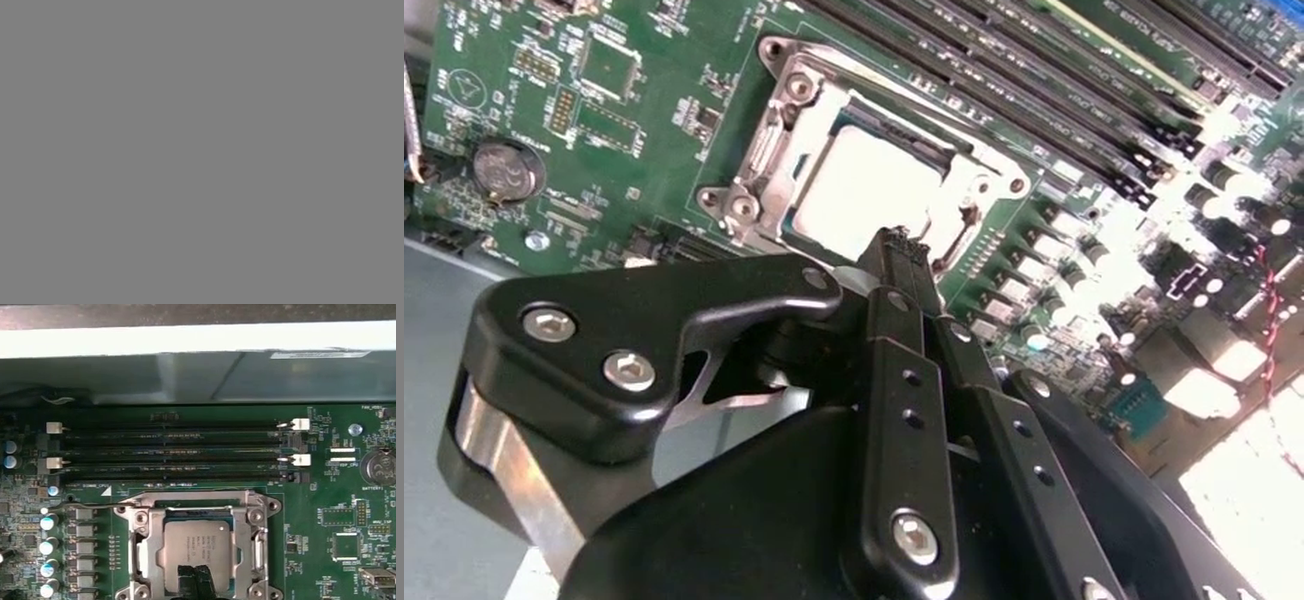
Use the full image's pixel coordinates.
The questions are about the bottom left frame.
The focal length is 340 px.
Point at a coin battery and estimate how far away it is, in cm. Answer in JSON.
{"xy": [378, 467], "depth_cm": 20.4}
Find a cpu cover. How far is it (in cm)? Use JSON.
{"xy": [143, 531], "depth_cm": 20.8}
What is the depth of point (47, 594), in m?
0.20
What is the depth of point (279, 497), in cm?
21.1
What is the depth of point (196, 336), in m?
0.06
